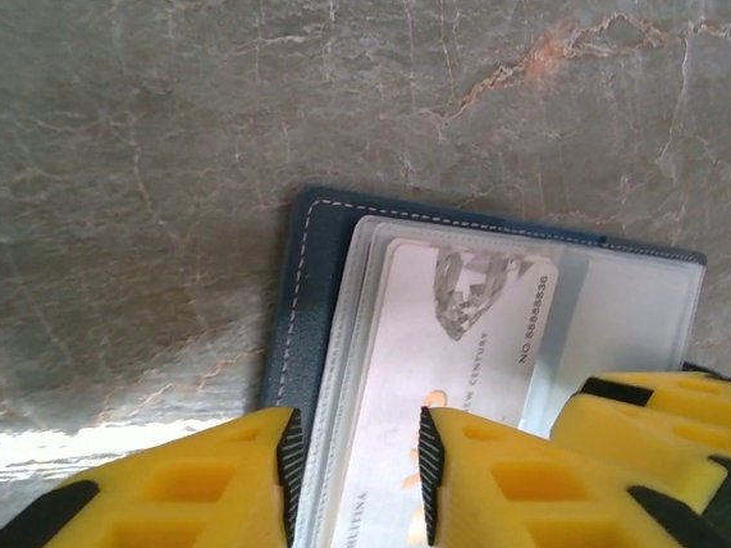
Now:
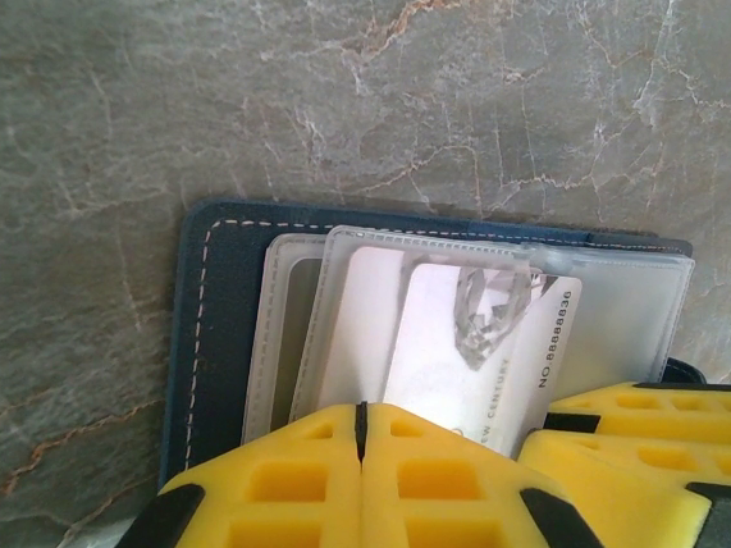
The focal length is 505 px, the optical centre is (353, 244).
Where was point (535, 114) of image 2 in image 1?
[570, 164]
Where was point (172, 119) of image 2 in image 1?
[323, 153]
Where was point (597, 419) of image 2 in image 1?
moved
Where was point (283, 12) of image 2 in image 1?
[396, 89]
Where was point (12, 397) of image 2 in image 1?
[210, 323]
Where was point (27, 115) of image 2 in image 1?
[246, 147]
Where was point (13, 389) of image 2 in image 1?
[212, 318]
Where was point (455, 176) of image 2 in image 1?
[506, 206]
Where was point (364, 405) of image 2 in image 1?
moved
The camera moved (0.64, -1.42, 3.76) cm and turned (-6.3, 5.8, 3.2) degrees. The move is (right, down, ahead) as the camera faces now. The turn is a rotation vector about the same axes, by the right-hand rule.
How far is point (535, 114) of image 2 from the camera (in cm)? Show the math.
Match in image 1: (570, 164)
Lens distortion: small
Without the rotation = (570, 164) rotated by (6.3, -5.8, -3.2) degrees = (510, 99)
Disparity in x = 510 - 535 = -25 px
Pixels from centre = 510 - 353 = 157 px
Depth = (focal length * move right - pixels from centre * move ahead) / disparity = (505 * 0.64 - 157 * 3.76) / (-25) = (323.2 - 590.32) / (-25) = -267.12 / (-25) = 10.7 cm
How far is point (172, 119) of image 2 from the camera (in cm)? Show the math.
Match in image 1: (323, 153)
Lens distortion: small
Without the rotation = (323, 153) rotated by (6.3, -5.8, -3.2) degrees = (263, 96)
Disparity in x = 263 - 172 = 91 px
Pixels from centre = 263 - 353 = -90 px
Depth = (focal length * move right - pixels from centre * move ahead) / disparity = (505 * 0.64 - (-90) * 3.76) / 91 = (323.2 - (-338.4)) / 91 = 661.6 / 91 = 7.3 cm
